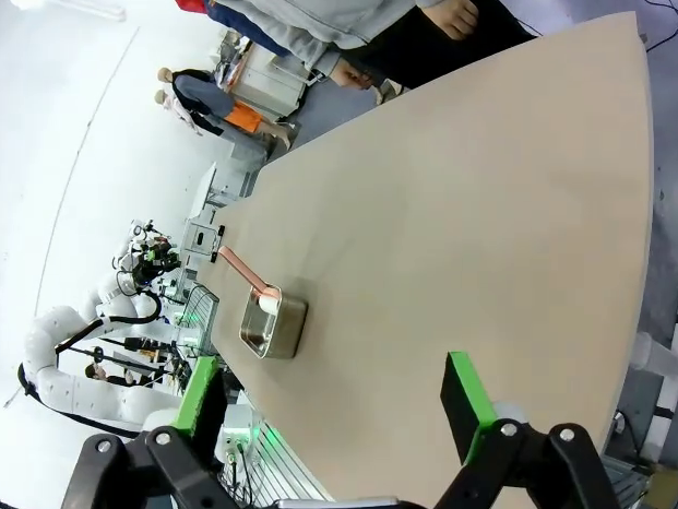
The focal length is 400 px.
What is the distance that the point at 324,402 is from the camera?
1.780 ft

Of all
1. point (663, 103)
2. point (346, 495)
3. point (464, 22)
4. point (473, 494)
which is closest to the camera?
point (473, 494)

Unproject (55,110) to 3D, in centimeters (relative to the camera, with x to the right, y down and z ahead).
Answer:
(-373.7, -190.4, 402.3)

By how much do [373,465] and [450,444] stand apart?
119mm

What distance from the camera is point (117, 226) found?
461.8 cm

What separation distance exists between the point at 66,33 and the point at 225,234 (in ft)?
14.756

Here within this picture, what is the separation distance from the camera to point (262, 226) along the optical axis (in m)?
1.064

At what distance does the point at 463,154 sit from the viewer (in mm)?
445

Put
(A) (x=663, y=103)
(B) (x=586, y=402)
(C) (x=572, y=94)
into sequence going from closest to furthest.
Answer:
(B) (x=586, y=402) → (C) (x=572, y=94) → (A) (x=663, y=103)

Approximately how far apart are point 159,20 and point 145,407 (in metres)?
5.727

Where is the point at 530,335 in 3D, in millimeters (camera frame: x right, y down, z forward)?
(161, 68, 302)

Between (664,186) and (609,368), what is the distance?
961 mm

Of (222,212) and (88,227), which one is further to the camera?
(88,227)

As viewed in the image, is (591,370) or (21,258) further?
(21,258)

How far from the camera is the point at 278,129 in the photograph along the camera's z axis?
433.9 centimetres

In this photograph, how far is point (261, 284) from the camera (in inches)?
27.32

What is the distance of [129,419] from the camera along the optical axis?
89.6cm

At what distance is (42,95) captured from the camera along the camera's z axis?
3878 millimetres

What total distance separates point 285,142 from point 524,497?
449.3 centimetres

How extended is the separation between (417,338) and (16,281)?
543.4 centimetres

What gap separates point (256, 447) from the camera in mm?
1027

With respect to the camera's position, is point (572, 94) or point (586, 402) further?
point (572, 94)

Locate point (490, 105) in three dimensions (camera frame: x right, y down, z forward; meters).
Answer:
(0.179, -0.176, 0.422)
